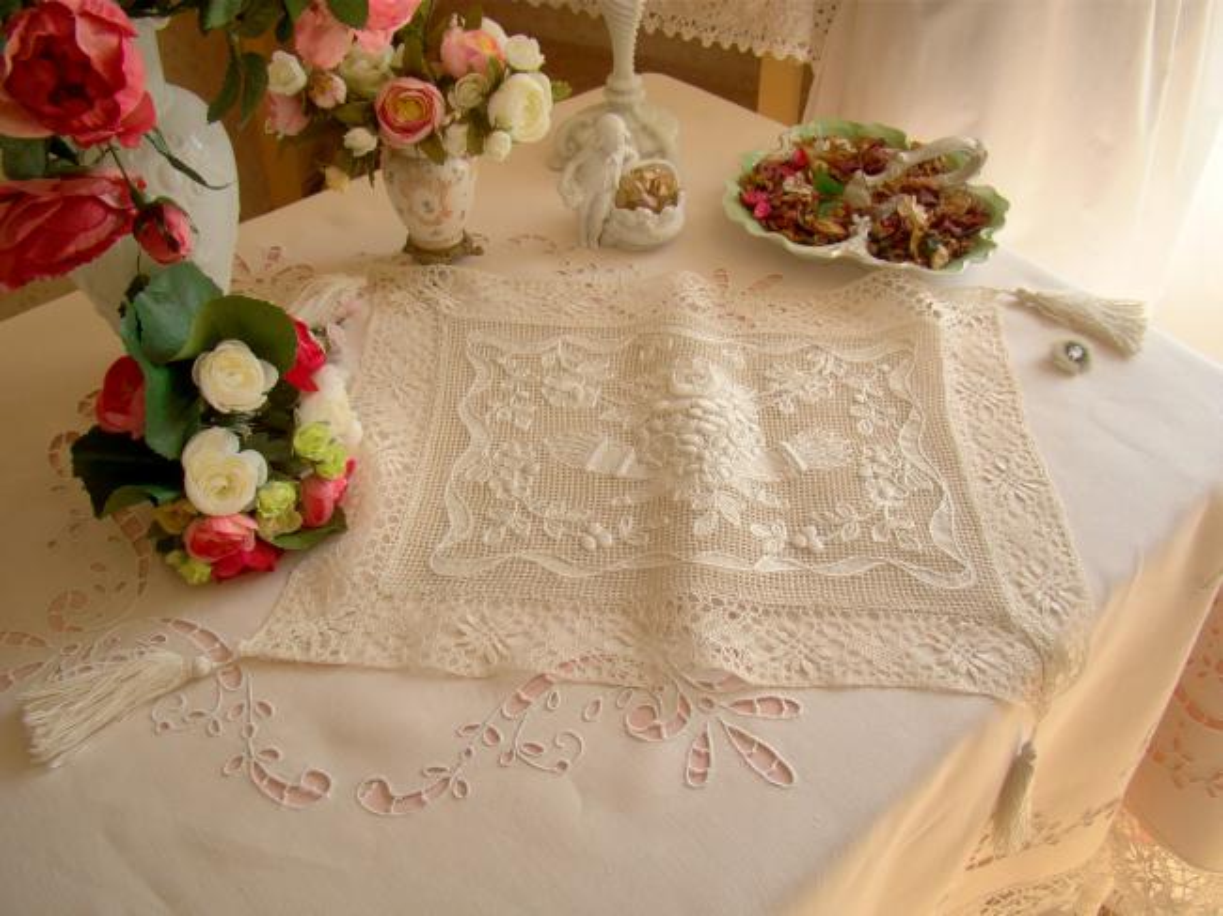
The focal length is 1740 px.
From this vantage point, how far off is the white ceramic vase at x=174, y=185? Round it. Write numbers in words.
one hundred eleven centimetres
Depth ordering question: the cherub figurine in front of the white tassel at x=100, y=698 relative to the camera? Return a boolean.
false
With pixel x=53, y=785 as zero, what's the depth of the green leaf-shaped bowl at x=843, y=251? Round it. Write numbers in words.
thirty-one centimetres
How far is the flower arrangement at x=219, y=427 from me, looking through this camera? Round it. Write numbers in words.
one hundred six centimetres
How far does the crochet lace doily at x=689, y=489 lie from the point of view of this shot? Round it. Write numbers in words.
one hundred thirteen centimetres
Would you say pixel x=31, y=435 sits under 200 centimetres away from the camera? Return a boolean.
true
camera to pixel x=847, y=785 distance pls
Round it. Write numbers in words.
one hundred one centimetres
